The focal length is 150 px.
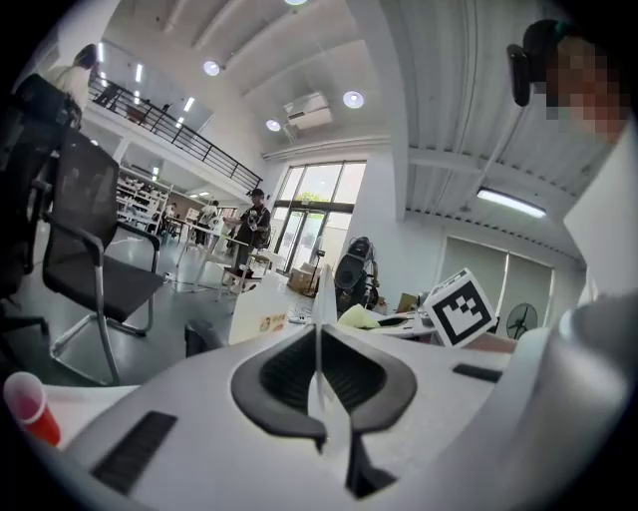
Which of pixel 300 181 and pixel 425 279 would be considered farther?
pixel 300 181

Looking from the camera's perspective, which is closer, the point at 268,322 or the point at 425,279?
the point at 268,322

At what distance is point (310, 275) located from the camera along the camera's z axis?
355.9cm

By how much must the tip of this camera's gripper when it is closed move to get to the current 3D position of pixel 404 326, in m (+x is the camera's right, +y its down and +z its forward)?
(0.105, 0.043, 0.057)

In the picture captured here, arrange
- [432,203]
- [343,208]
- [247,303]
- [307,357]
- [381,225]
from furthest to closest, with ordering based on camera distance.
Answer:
[343,208], [381,225], [432,203], [247,303], [307,357]

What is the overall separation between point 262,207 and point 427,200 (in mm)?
3098

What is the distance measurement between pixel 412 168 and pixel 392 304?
2.738 metres

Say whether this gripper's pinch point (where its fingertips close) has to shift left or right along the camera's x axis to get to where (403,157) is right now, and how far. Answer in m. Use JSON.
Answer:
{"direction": "right", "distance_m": 1.071}

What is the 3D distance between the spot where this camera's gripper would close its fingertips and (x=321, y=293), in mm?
22

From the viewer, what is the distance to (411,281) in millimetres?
2990

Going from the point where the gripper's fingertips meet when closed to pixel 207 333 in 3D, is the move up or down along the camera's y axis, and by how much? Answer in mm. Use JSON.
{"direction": "down", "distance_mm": 55}

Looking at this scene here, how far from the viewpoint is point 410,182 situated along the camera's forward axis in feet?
7.320

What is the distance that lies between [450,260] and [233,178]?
279.69 inches

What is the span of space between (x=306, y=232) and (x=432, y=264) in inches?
144.02

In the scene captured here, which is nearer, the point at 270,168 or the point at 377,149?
the point at 377,149

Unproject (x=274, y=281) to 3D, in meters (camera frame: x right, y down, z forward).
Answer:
(-0.083, 0.059, 0.287)

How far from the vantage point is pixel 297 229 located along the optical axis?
505.0cm

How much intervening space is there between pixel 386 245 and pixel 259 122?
6.260m

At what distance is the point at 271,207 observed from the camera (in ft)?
18.185

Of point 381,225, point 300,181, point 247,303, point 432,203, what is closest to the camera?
point 247,303

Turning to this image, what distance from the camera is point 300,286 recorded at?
3562 millimetres

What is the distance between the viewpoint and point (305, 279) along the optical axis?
3.567 meters

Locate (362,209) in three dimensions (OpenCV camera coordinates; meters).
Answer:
(1.202, -1.140, 3.788)

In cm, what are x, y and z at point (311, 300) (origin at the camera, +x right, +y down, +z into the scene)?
(-11.1, 103.4, 309.7)

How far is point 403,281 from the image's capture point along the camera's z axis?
3.058 metres

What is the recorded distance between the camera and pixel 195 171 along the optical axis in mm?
3672

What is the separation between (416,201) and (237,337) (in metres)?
3.608
